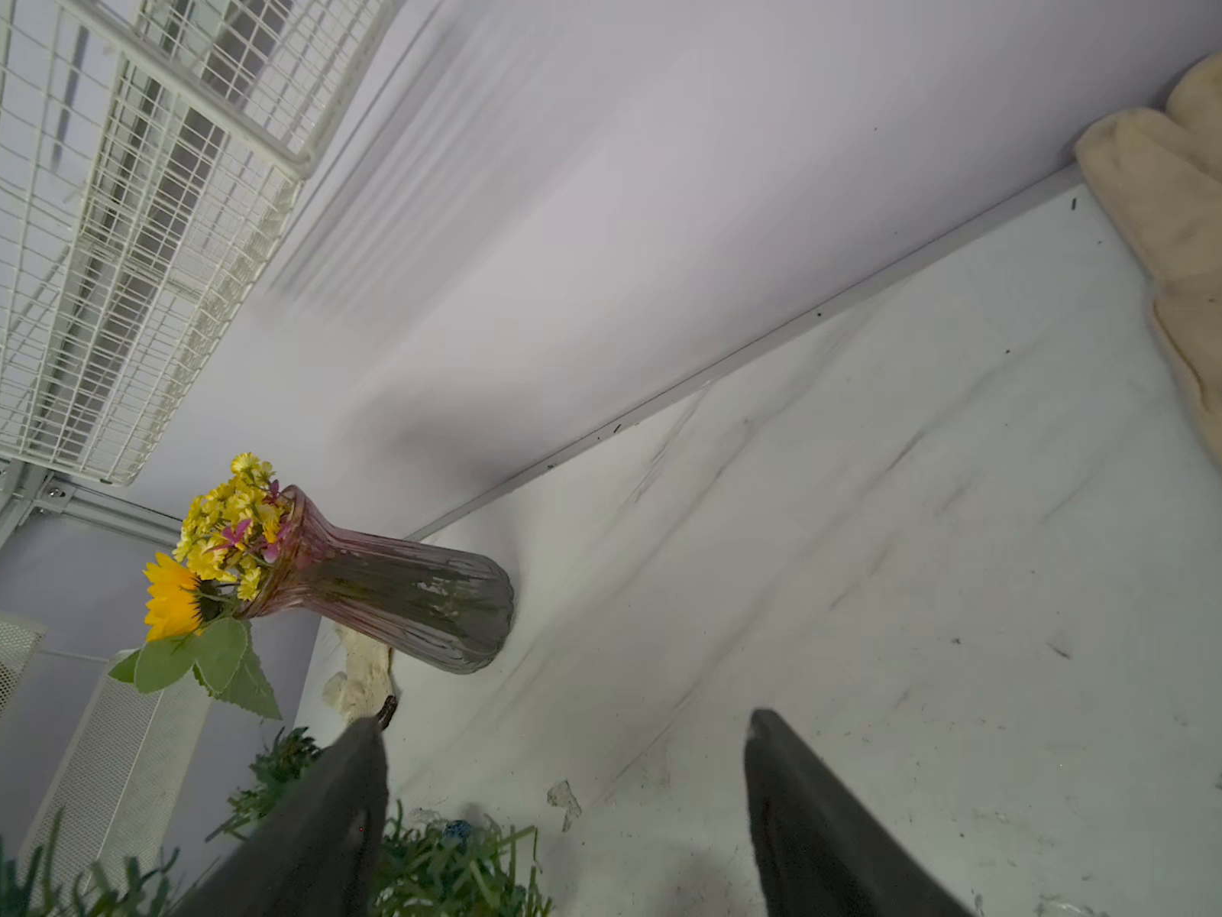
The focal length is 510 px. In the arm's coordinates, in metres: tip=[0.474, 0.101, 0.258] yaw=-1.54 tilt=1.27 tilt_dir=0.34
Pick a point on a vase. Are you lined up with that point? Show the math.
Vase: at (427, 597)
Where the gripper would land if lowered vertically: (940, 835)
Offset right in the image ≈ -0.296 m
Offset up in the image ≈ 0.161 m
Image right, in the arm's axes = (cos(yaw), sin(yaw)) = (cos(-1.54), sin(-1.54)) = (0.031, -1.000)
Image up, in the arm's axes = (-sin(yaw), cos(yaw)) = (1.000, 0.031)
Move = offset right × image right + offset up × image up = -0.296 × (0.031, -1.000) + 0.161 × (1.000, 0.031) = (0.152, 0.301) m
New position = tip + move = (0.474, 0.101) + (0.152, 0.301) = (0.626, 0.402) m
Distance to move = √(0.152² + 0.301²) = 0.337 m
Lined up (within 0.02 m)? 0.337 ≥ 0.02, so no
